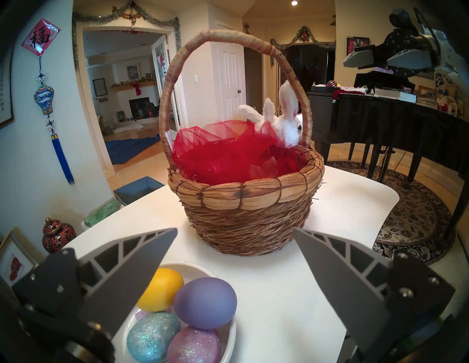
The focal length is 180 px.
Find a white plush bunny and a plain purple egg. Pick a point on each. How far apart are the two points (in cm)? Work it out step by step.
White plush bunny: pixel (287, 126), depth ≈ 29.3 cm
Plain purple egg: pixel (206, 301), depth ≈ 12.7 cm
Gap across the image ≈ 21.4 cm
Depth gap = 29.3 − 12.7 = 16.6 cm
Total distance = √(gap across the image² + depth gap²) = √(21.4² + 16.6²) = 27.1 cm
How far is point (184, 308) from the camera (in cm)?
12.7
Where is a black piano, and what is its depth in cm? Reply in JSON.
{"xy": [339, 122], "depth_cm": 109.0}
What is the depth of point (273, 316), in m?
0.182
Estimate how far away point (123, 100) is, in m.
4.680
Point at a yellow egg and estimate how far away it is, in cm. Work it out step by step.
Pixel: (166, 281)
Edge pixels: (150, 311), (174, 270)
Span in pixels = √((174 − 150)² + (311 − 270)²) = 48 px
Physical span ≈ 4.4 cm
Depth = focal length × physical span ÷ span in pixels = 180 × 4.4 ÷ 48 = 16.5 cm
